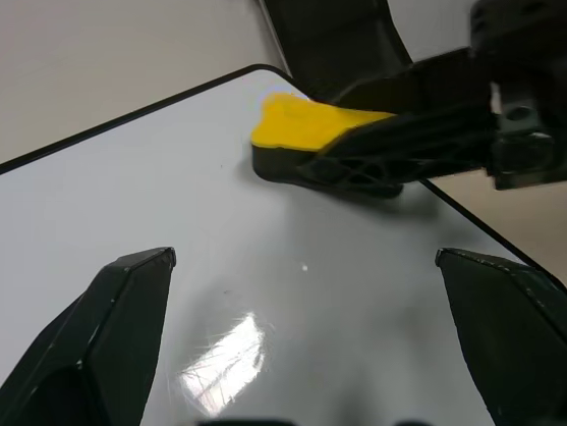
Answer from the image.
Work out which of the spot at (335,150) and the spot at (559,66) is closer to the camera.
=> spot at (559,66)
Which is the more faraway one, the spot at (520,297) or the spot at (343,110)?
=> spot at (343,110)
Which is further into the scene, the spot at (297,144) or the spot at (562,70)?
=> spot at (297,144)
